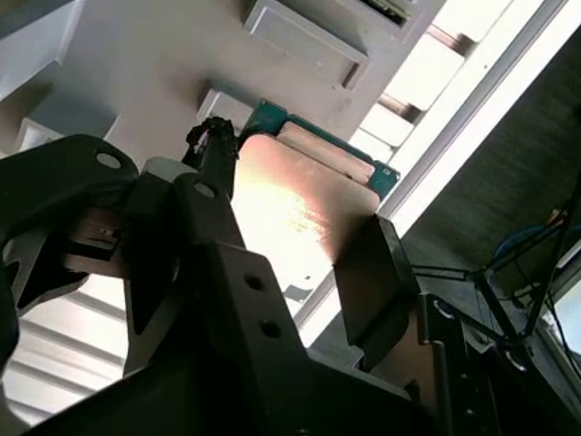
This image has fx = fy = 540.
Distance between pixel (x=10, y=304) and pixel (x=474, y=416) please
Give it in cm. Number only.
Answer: 7.4
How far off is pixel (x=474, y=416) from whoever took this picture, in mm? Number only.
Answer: 88
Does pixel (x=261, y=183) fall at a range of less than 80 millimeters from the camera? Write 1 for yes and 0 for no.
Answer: 0
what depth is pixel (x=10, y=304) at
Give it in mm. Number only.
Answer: 69
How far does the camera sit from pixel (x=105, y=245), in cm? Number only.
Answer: 10.8
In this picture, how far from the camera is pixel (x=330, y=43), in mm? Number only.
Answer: 240
